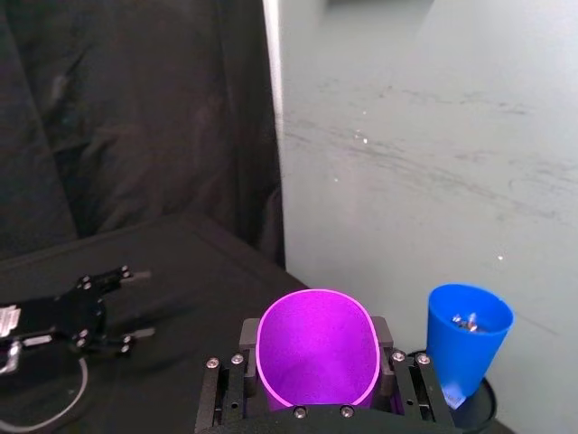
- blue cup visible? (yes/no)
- Yes.
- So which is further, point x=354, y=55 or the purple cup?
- That would be point x=354, y=55.
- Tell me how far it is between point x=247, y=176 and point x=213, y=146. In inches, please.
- About 5.4 inches.
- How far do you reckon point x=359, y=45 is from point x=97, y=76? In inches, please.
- Roughly 20.5 inches in a straight line.
